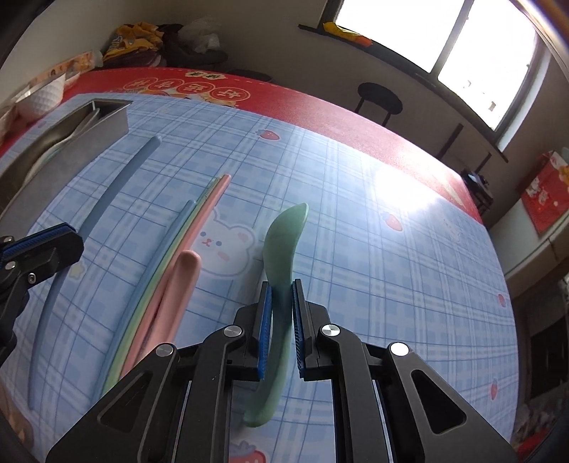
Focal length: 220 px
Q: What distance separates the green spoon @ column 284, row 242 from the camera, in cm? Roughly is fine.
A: 13 cm
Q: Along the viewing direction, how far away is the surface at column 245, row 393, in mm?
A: 99 mm
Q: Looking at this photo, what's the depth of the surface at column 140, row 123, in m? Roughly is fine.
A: 0.22 m
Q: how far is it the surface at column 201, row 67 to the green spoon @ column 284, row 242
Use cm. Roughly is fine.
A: 109 cm
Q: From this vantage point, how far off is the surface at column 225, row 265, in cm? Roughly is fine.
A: 14 cm
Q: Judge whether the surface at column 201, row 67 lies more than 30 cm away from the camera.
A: yes
